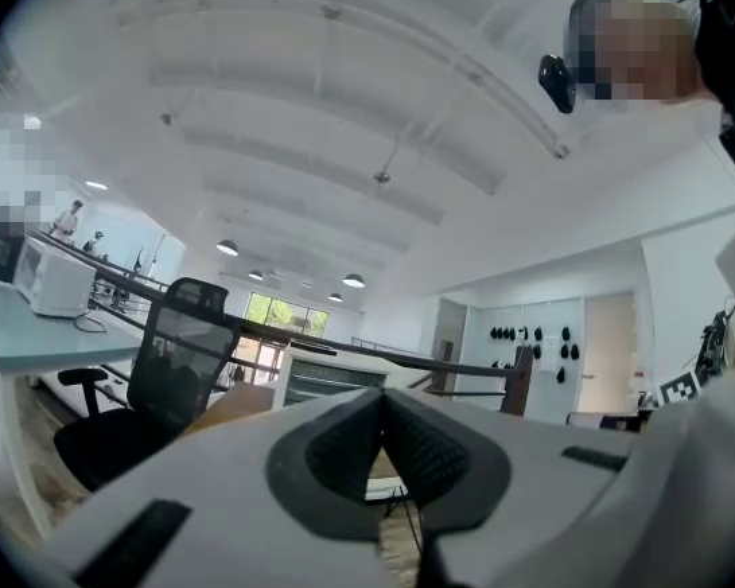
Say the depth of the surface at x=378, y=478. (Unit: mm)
423
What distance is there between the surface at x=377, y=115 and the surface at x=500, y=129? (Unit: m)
1.505
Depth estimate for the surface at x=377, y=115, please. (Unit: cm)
204.6
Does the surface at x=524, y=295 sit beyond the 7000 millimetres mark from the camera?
No.
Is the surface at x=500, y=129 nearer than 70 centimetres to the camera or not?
No.
